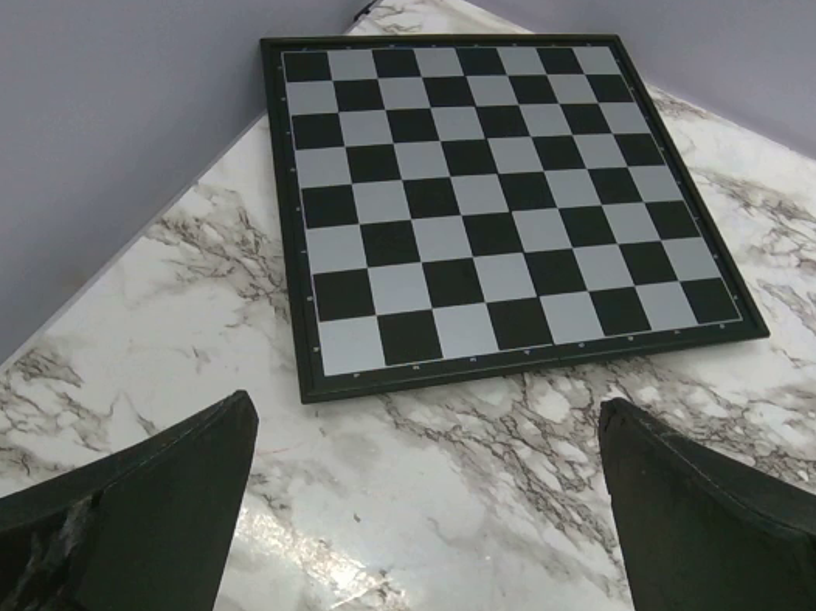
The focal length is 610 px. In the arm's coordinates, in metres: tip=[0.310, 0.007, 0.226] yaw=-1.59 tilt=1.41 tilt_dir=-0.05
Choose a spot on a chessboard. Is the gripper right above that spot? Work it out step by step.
Chessboard: pixel (494, 210)
Going straight down, the gripper lands at: (372, 566)
Offset right in the image ≈ 0.069 m
Offset up in the image ≈ 0.236 m
Image right, in the arm's axes = (cos(yaw), sin(yaw)) = (cos(-1.59), sin(-1.59)) = (-0.019, -1.000)
Image up, in the arm's axes = (-sin(yaw), cos(yaw)) = (1.000, -0.019)
Move = offset right · image right + offset up · image up = 0.069 · (-0.019, -1.000) + 0.236 · (1.000, -0.019) = (0.235, -0.073) m
Target = tip + move = (0.310, 0.007) + (0.235, -0.073) = (0.545, -0.066) m
Length of the move = √(0.235² + (-0.073)²) = 0.246 m
Lined up (within 0.02 m)? 0.246 ≥ 0.02, so no
